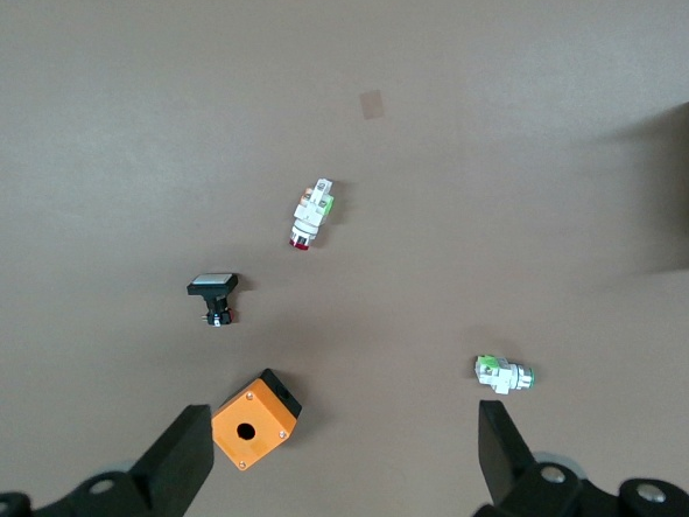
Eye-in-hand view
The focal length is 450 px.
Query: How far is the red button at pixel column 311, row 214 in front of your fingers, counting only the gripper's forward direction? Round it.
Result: roughly 34 centimetres
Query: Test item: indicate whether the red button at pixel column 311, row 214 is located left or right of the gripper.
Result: left
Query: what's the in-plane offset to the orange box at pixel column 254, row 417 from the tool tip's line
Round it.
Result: left 13 centimetres and down 16 centimetres
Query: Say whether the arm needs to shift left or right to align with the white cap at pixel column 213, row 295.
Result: left
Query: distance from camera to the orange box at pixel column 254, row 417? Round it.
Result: roughly 50 centimetres
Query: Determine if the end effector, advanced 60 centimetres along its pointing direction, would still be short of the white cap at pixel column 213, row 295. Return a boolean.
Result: false
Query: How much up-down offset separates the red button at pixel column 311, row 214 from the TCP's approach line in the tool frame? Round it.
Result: up 6 centimetres
